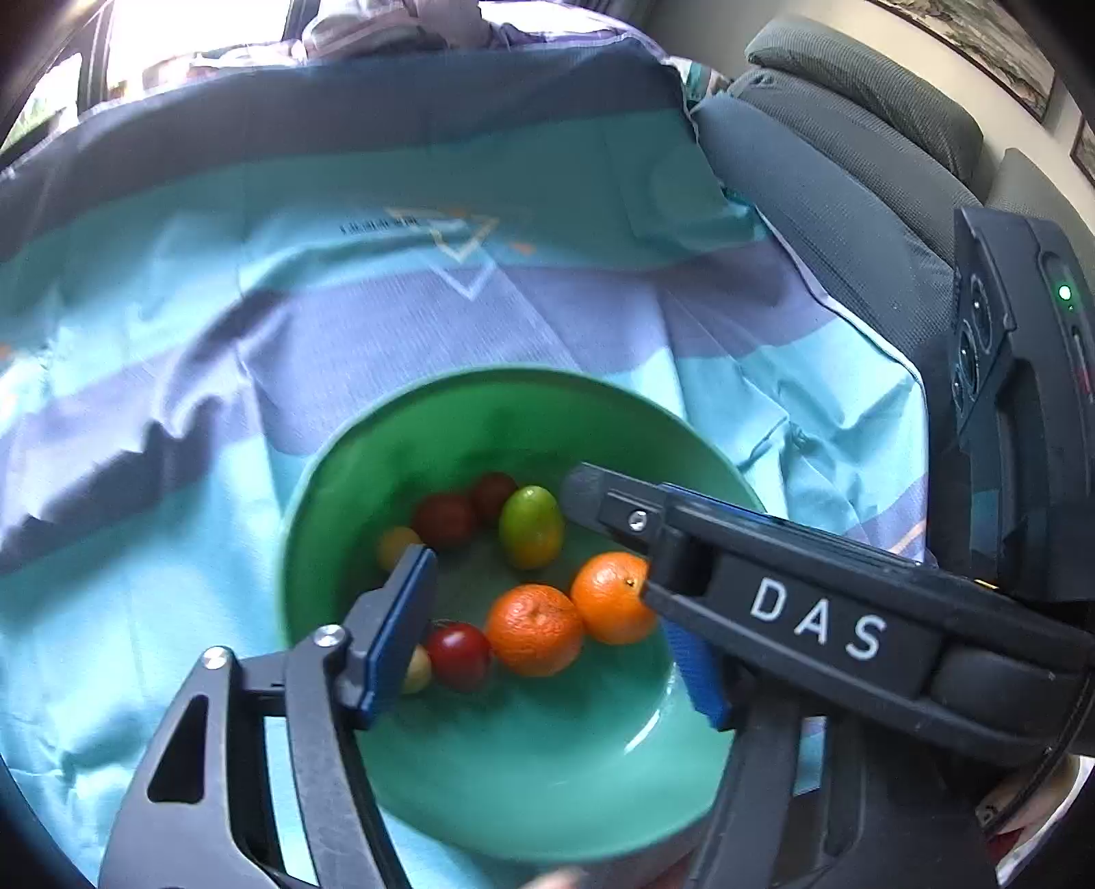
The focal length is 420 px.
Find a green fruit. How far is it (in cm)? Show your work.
Pixel: (530, 523)
Endpoints: (499, 527), (564, 527)
Size in pixels = 564 − 499 = 65 px
Physical size ≈ 3.1 cm
Depth = focal length × physical size ÷ size in pixels = 420 × 3.1 ÷ 65 = 20.0 cm
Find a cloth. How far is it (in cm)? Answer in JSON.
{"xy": [207, 301], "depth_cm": 25.6}
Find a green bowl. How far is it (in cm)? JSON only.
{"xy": [595, 760], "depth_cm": 15.7}
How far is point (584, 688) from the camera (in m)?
0.182
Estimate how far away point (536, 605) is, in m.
0.169
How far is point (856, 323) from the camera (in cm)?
42.7
